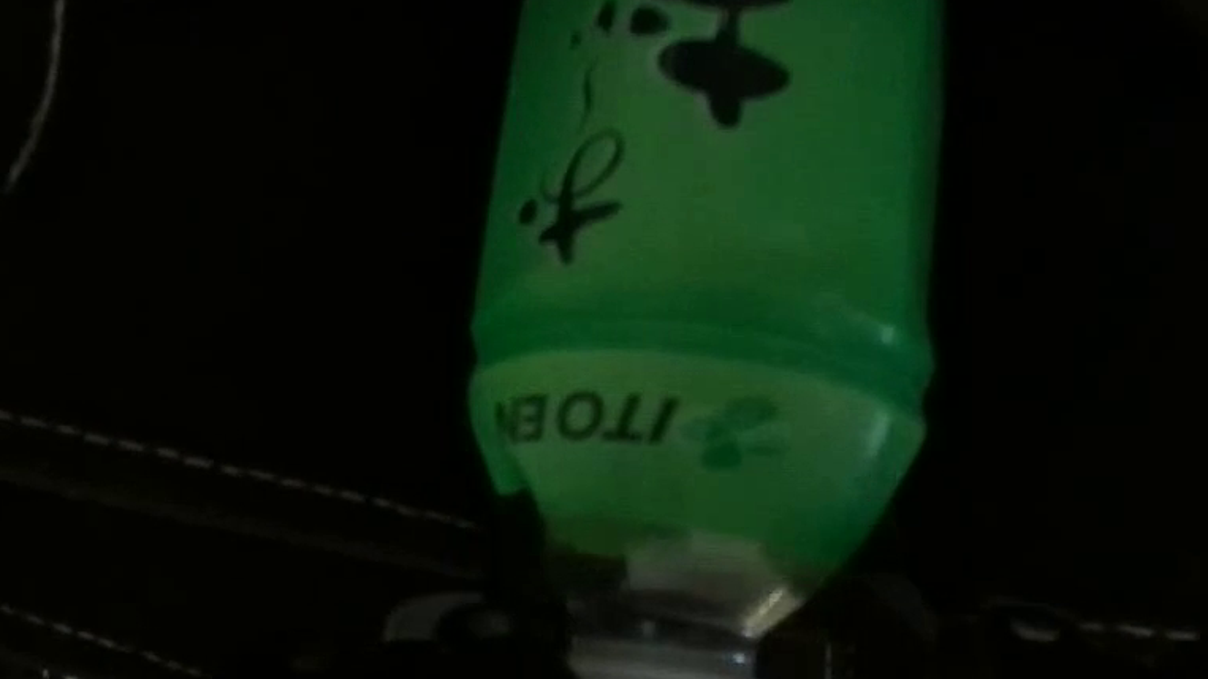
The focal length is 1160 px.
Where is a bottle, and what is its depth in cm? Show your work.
Position in the image: (700, 337)
Edge pixels: (474, 328), (928, 346)
Apparent span = sqrt((928 - 474)^2 + (346 - 328)^2) = 454 px
Real span ≈ 6.0 cm
Distance = focal length * real span / apparent span = 1160 * 6.0 / 454 = 15.3 cm
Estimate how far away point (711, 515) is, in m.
0.145
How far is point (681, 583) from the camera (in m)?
0.148
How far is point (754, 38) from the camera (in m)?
0.156
